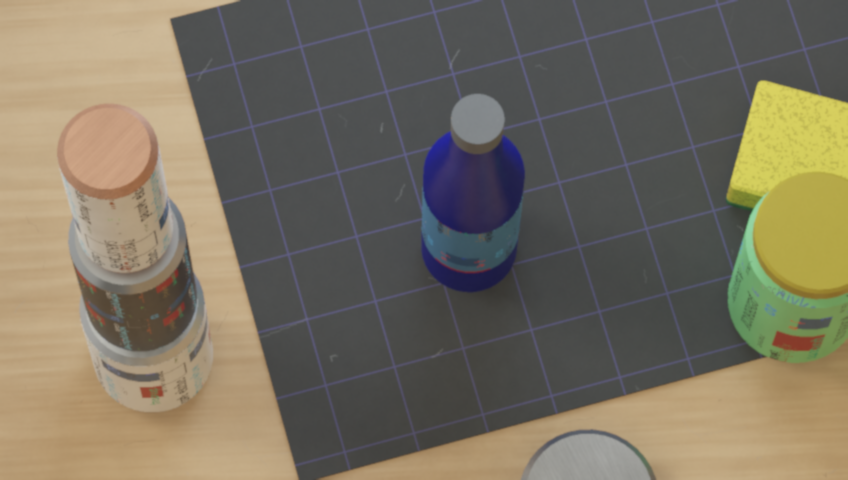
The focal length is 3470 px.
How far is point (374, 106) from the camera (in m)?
2.202
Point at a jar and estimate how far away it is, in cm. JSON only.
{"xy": [794, 270], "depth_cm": 202.2}
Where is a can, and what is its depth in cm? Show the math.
Location: (116, 187)
Edges: (68, 200), (164, 176)
Apparent span = √((164 - 68)² + (200 - 176)²) = 99 px
True span ≈ 5.2 cm
Distance = focal length × true span / apparent span = 3470 × 5.2 / 99 = 182.3 cm
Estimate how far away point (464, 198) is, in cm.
201.6
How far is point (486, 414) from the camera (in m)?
2.139
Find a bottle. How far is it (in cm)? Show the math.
Location: (472, 199)
Edges: (423, 191), (522, 194)
Apparent span = √((522 - 423)² + (194 - 191)²) = 99 px
True span ≈ 5.8 cm
Distance = focal length × true span / apparent span = 3470 × 5.8 / 99 = 203.3 cm
